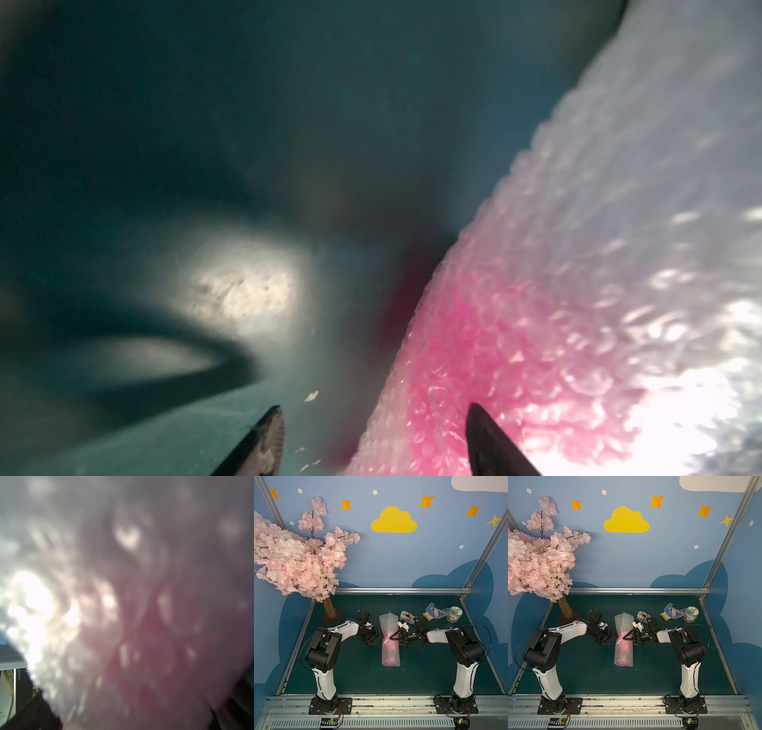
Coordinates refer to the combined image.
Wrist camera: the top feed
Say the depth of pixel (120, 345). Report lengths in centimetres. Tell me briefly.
The distance from the camera to pixel (120, 345) is 6.5 centimetres.
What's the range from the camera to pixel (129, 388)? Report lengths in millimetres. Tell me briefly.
Pixel (129, 388) lies at roughly 71 millimetres from the camera.
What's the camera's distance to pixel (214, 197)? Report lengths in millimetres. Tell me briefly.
Pixel (214, 197) lies at roughly 63 millimetres from the camera.
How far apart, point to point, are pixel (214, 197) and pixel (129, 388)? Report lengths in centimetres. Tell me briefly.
The distance of pixel (214, 197) from pixel (129, 388) is about 5.5 centimetres.
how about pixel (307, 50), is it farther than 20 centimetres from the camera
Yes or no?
No
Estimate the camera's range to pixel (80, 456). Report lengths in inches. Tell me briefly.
In camera coordinates, pixel (80, 456) has a depth of 2.8 inches.
